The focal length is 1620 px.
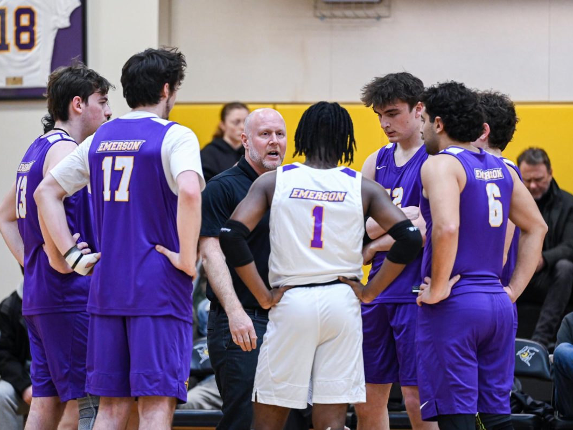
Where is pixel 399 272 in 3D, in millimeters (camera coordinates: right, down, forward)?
(496, 254, 7103)

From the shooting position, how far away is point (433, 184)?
23.8 ft

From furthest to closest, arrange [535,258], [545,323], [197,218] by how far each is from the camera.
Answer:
1. [545,323]
2. [535,258]
3. [197,218]

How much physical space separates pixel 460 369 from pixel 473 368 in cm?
7

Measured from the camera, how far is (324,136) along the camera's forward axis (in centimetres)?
711

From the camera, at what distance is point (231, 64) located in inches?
667

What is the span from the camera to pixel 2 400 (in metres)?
11.5

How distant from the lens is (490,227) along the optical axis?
290 inches

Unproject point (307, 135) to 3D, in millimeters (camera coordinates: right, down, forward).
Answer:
(91, -350, 7129)

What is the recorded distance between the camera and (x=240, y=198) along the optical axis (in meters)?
8.31

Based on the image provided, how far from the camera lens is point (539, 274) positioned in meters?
13.9

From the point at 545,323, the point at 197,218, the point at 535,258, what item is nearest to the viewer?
the point at 197,218

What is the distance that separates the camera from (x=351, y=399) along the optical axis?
6.74m

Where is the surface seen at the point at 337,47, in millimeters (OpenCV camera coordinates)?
(532, -1731, 16736)

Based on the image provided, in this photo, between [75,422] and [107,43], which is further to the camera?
[107,43]

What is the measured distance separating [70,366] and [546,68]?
31.2ft

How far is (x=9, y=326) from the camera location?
11893 mm

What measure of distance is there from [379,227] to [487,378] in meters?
1.34

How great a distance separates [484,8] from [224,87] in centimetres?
282

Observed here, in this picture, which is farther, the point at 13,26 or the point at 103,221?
the point at 13,26

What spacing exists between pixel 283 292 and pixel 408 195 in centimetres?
180

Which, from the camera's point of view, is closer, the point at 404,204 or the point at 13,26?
the point at 404,204

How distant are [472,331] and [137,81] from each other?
73.0 inches
